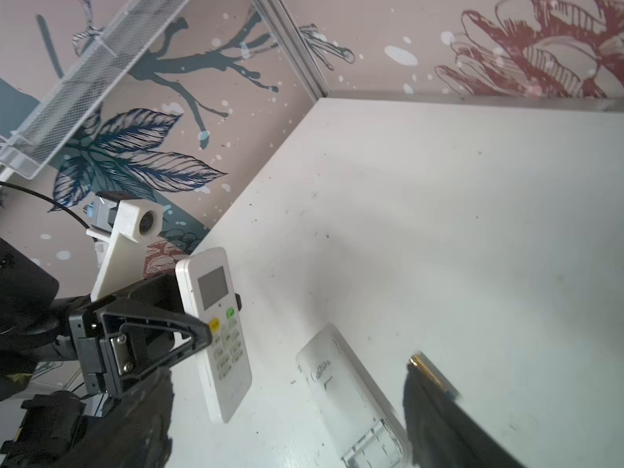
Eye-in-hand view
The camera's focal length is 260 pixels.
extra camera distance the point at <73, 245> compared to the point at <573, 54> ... 23.5 cm.
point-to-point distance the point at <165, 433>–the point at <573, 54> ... 47.0 cm.
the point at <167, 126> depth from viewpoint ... 56.0 cm.
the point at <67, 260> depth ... 55.0 cm.
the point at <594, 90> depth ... 31.9 cm.
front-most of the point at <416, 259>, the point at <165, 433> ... The point at <165, 433>.
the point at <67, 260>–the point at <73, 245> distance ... 3.9 cm.
